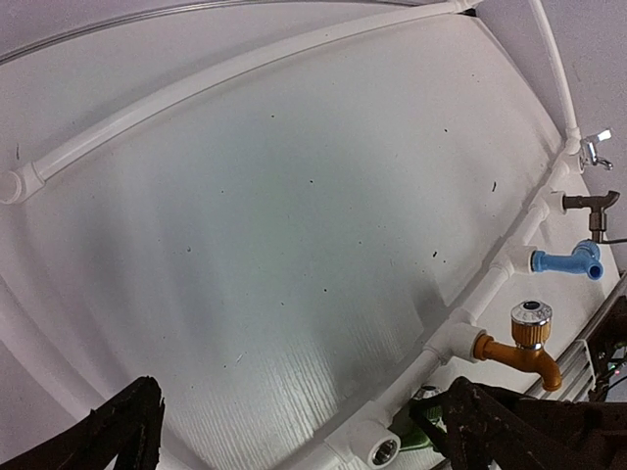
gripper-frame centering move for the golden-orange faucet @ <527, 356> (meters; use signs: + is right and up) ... 0.200, -0.120
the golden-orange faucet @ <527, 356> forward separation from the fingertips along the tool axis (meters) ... 0.106
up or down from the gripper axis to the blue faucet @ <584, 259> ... down
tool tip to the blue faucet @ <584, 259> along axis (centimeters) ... 18.8
